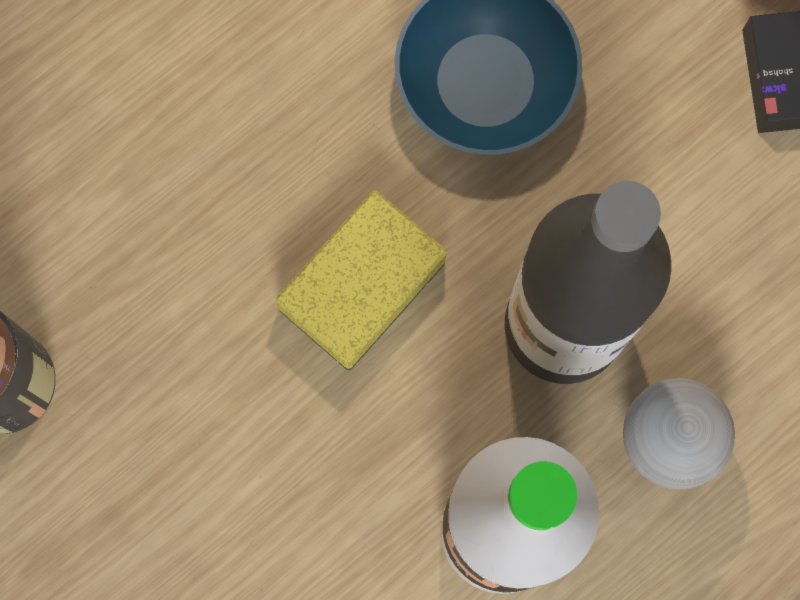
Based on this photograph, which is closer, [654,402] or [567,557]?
[567,557]

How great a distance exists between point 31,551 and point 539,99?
0.426m

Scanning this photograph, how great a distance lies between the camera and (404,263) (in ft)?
3.505

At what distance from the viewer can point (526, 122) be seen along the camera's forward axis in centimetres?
111.0

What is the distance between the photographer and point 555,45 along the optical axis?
1.110 meters

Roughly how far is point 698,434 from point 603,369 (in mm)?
83

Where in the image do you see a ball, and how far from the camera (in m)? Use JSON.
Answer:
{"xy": [678, 433], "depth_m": 1.018}

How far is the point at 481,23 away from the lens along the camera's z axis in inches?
44.27

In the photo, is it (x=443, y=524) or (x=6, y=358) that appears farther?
(x=443, y=524)

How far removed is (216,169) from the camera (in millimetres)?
1114

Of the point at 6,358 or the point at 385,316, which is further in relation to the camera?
the point at 385,316

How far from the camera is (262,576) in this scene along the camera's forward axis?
106.7cm

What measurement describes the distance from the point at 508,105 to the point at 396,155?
79mm

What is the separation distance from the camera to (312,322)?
3.482 feet

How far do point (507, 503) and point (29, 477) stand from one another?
39.0 centimetres

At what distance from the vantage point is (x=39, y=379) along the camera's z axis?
40.83 inches

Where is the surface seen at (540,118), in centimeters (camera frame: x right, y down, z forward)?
(8.9, -11.5, 110.5)

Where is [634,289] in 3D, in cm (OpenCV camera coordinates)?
(11.8, -0.5, 87.9)
